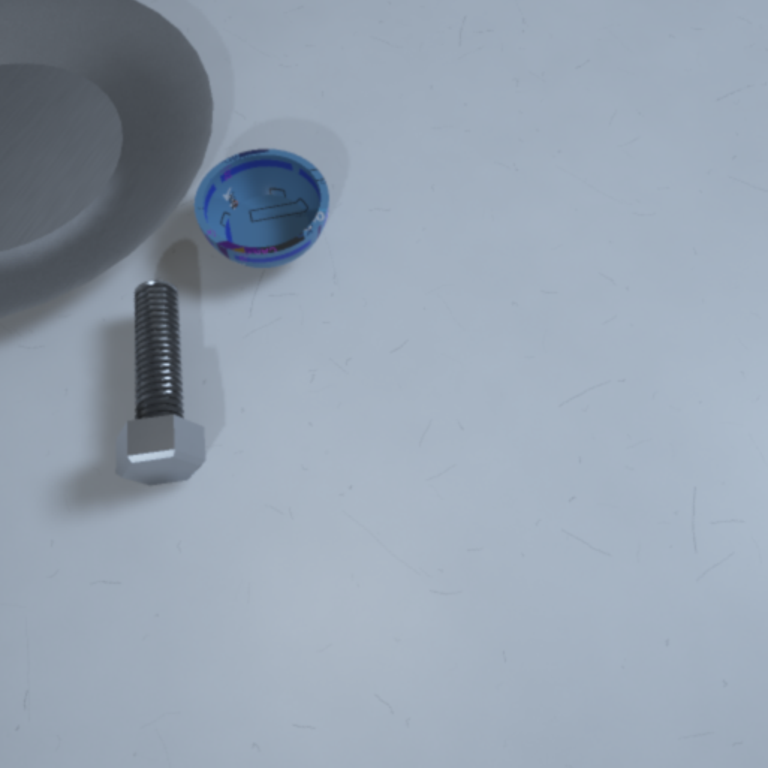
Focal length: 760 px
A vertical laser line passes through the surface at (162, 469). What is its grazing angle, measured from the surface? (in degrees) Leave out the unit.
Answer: 0
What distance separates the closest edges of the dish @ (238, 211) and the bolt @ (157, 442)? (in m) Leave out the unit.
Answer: 0.021
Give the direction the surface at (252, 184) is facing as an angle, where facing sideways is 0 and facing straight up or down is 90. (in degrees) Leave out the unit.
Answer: 28
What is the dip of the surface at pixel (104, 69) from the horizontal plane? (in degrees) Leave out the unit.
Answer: 23
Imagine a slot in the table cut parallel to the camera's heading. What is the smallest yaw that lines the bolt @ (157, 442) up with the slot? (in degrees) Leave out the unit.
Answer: 11
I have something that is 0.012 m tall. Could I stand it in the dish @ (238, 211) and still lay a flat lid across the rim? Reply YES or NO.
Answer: YES
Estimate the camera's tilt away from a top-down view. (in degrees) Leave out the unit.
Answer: 26
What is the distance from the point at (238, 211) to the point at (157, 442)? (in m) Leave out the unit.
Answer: 0.110
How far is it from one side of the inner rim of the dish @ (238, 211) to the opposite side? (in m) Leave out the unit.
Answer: 0.045
